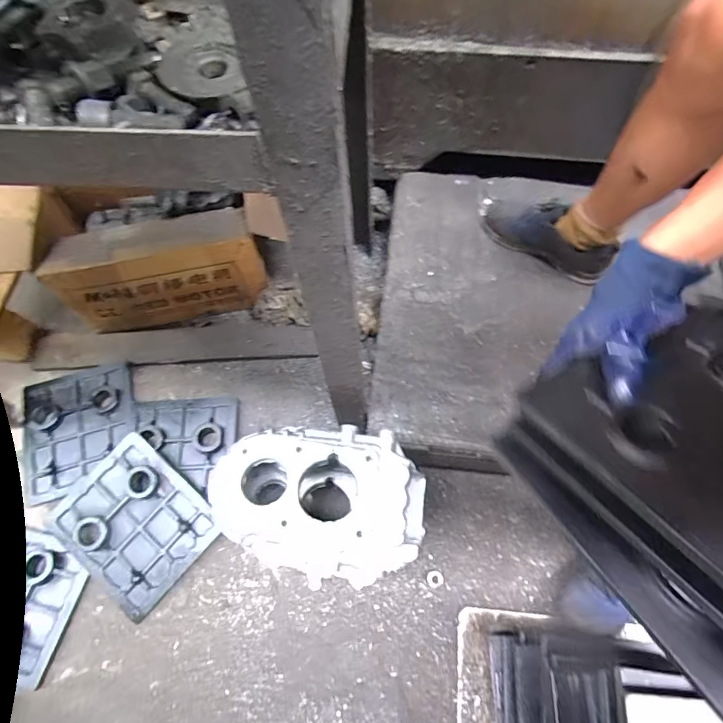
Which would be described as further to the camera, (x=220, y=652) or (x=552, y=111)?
(x=552, y=111)

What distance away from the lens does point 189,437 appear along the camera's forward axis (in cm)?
84.6

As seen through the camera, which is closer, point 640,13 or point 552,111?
point 640,13

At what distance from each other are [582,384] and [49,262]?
0.87 metres

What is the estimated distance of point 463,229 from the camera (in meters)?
0.90

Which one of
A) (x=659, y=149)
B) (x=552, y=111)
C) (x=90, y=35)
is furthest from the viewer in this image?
(x=552, y=111)

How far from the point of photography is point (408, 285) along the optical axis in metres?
0.84

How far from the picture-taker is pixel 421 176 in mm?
955

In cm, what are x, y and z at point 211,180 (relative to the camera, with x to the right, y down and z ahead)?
(-10.6, -12.8, 31.9)

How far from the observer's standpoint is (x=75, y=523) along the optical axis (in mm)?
759

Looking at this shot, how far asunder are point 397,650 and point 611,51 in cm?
102.9

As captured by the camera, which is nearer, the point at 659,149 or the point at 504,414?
the point at 659,149

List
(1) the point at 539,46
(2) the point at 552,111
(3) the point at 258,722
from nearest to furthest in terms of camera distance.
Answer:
(3) the point at 258,722, (1) the point at 539,46, (2) the point at 552,111

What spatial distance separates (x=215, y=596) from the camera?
29.63 inches

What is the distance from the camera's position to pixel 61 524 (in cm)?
76.2

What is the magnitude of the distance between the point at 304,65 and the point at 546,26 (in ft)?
2.27

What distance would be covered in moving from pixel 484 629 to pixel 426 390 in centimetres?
39.4

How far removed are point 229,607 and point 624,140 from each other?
89.6 cm

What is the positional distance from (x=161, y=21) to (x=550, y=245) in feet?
2.19

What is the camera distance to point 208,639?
72.5 centimetres

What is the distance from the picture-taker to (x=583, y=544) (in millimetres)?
339

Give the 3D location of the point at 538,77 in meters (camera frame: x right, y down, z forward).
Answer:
(0.308, -0.495, 0.786)

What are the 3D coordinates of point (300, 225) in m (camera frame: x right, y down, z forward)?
(-0.048, -0.106, 0.350)
